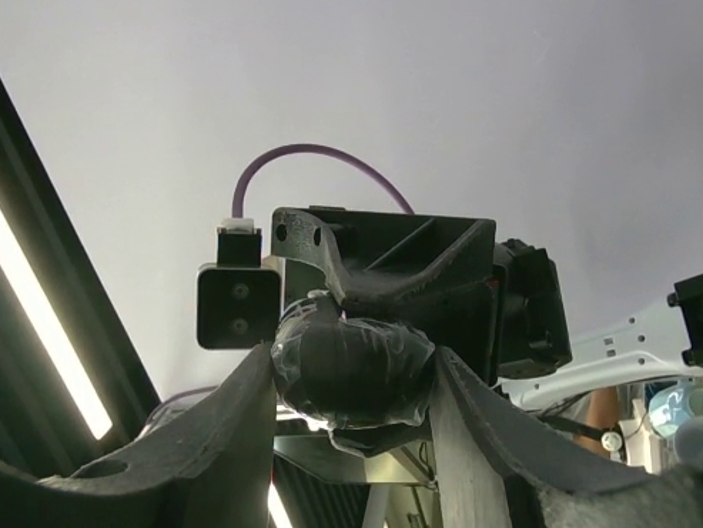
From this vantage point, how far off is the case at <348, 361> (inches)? The case at <348, 361> sits about 4.8 inches away.
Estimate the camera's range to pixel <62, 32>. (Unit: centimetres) 74.0 centimetres from the camera.
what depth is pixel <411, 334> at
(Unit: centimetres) It's about 13.2 centimetres away.
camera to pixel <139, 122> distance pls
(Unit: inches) Its depth is about 30.5 inches.
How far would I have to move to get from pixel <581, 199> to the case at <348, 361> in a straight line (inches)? Roughly 26.3 inches.
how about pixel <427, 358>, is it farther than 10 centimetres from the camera Yes.
